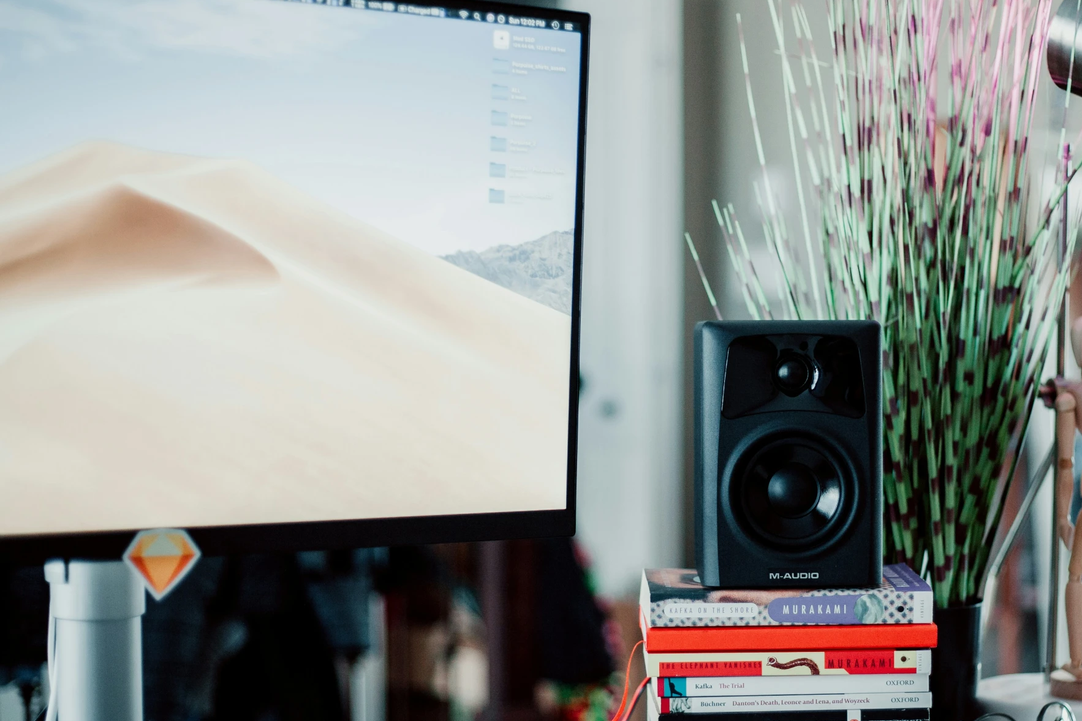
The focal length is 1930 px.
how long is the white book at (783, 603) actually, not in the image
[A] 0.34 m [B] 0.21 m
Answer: B
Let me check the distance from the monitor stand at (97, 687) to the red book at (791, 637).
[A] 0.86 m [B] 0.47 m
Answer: B
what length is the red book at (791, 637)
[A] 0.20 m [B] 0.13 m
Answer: A
